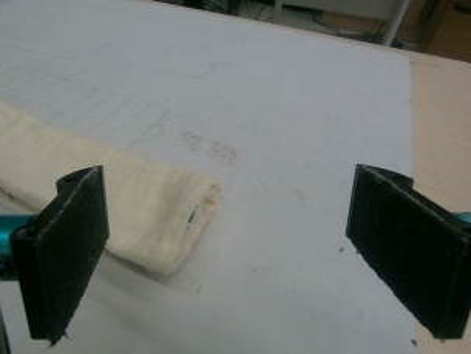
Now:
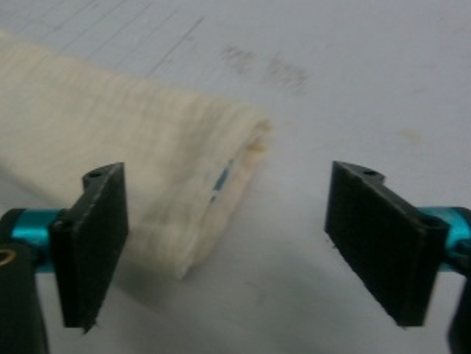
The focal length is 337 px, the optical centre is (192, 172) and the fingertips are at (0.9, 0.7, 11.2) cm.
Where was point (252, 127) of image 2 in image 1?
[209, 187]
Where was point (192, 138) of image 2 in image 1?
[170, 194]
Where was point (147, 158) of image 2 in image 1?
[141, 206]
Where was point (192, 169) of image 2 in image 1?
[173, 211]
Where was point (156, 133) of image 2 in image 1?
[146, 191]
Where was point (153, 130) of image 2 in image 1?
[144, 189]
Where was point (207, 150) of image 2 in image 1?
[182, 200]
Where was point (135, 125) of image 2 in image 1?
[132, 186]
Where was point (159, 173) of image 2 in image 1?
[150, 216]
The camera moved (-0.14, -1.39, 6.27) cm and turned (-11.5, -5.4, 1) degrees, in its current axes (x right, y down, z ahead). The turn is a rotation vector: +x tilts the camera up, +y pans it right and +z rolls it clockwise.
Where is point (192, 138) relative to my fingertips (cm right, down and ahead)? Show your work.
Match in image 1: (170, 194)
Lens distortion: too large to triangulate
Depth: about 11.9 cm
Right of the camera = (x - centre x) * depth / focal length = (192 - 192) * 11.9 / 337 = 0.0 cm
Down from the camera = (y - centre y) * depth / focal length = (138 - 172) * 11.9 / 337 = -1.2 cm
From the fingertips = (right, down, depth) - fingertips = (0.0, -1.2, 11.9) - (0.9, 0.7, 11.2) = (-0.9, -1.9, 0.7) cm
Would closing now pinch that exact spot? maybe
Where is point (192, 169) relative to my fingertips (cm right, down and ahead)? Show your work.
Match in image 1: (173, 211)
Lens distortion: small
With the camera's turn undone = (173, 211) rotated by (11.5, 5.4, -1) degrees = (205, 143)
Parallax in y = 143 - 169 = -26 px
Pixels from centre = 143 - 172 = -29 px
Depth = (focal length * move down - pixels from centre * move ahead) / parallax = (337 * (-1.39) - (-29) * 6.27) / (-26) = (-468.43 - (-181.83)) / (-26) = -286.6 / (-26) = 11.0 cm
Right of the camera = (x - centre x) * depth / focal length = (192 - 192) * 11.0 / 337 = 0.0 cm
Down from the camera = (y - centre y) * depth / focal length = (169 - 172) * 11.0 / 337 = -0.1 cm
From the fingertips = (right, down, depth) - fingertips = (0.0, -0.1, 11.0) - (0.9, 0.7, 11.2) = (-0.9, -0.8, -0.2) cm
Would closing now pinch that exact spot? yes
